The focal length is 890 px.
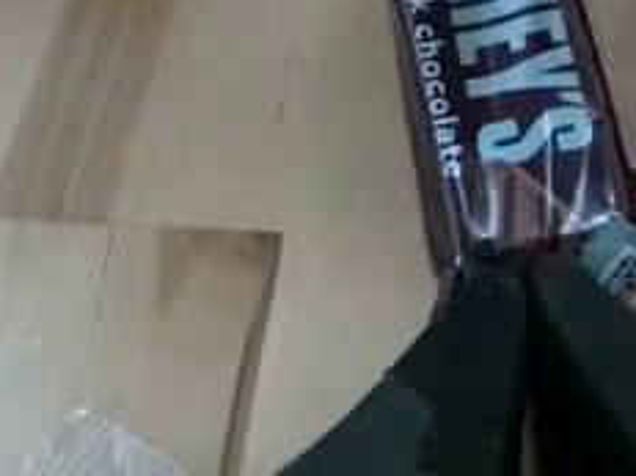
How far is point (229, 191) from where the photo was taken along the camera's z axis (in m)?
0.120

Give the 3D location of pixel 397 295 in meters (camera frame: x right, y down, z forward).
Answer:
(0.010, 0.007, 0.110)

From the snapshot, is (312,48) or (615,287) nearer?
(615,287)

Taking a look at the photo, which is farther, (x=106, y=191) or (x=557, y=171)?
(x=106, y=191)

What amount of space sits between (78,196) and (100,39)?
0.085 ft

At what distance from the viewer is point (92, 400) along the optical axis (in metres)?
0.113

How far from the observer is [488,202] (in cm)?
10.4

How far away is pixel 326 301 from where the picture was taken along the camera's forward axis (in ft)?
0.366

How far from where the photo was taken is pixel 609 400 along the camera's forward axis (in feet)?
0.231

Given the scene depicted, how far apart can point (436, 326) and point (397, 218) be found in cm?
3.0

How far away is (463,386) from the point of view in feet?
0.238

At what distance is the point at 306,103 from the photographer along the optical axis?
0.406 feet

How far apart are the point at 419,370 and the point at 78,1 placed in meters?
0.090

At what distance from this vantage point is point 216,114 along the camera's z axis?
126 millimetres

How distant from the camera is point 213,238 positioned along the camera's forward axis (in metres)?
0.118

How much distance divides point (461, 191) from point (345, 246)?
17 millimetres

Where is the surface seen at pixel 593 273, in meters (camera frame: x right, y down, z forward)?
(0.032, 0.004, 0.103)

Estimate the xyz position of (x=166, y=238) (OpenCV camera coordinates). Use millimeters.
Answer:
(-19, 0, 120)

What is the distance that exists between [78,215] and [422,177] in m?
0.046
